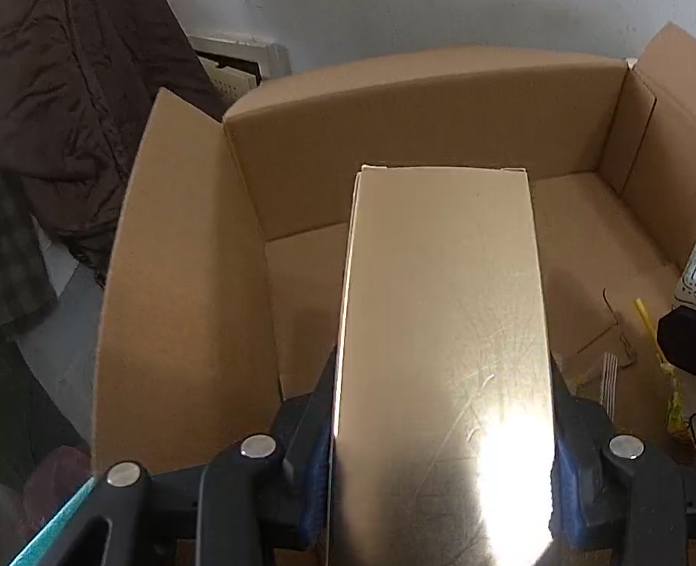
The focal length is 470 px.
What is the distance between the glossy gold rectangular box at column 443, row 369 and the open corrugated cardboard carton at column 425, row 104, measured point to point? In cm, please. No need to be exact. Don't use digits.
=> seventeen centimetres
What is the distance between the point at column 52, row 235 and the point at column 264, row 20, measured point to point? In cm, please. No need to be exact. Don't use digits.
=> forty-six centimetres
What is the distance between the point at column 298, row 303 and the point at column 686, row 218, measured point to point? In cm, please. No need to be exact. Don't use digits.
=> twenty-two centimetres
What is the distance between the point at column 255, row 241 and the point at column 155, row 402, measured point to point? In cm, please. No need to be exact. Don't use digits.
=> fifteen centimetres
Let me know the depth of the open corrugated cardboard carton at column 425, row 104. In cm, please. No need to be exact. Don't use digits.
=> twenty-two centimetres
